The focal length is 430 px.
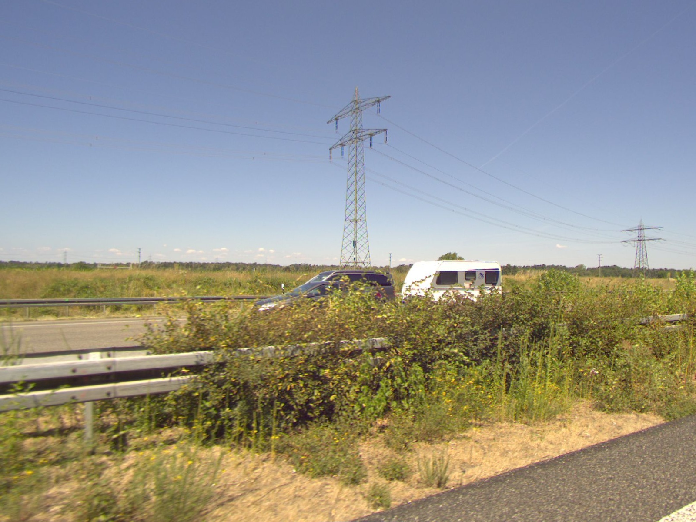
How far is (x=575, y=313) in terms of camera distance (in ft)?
19.3

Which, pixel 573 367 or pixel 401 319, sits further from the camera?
pixel 573 367

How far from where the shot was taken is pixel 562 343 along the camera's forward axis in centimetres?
525

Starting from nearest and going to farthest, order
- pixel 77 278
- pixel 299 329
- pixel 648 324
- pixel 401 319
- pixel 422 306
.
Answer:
pixel 299 329 < pixel 401 319 < pixel 422 306 < pixel 648 324 < pixel 77 278

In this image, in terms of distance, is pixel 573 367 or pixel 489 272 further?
pixel 489 272

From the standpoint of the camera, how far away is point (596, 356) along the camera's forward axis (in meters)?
5.52

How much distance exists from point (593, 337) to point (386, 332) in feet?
11.8

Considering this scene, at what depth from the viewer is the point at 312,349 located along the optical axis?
406 centimetres

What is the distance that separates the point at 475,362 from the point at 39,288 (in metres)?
22.9

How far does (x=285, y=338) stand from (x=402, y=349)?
1.21 metres

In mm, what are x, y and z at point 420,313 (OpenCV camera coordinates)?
(790, 541, 4581)

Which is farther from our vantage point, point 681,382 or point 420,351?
point 681,382

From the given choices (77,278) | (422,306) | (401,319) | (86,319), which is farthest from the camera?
(77,278)

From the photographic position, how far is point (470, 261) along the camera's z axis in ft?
71.2

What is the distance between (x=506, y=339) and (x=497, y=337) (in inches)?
5.5

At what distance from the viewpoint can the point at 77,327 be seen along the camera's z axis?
516 inches

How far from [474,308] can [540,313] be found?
107 cm

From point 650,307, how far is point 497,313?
12.4ft

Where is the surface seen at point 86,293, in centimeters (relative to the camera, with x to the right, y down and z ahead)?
(-1261, 151, 2141)

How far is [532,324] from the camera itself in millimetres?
5498

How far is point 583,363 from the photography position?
5.13 m

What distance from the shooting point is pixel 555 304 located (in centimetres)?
565

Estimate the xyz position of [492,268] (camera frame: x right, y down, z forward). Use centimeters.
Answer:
(773, 35, 2240)
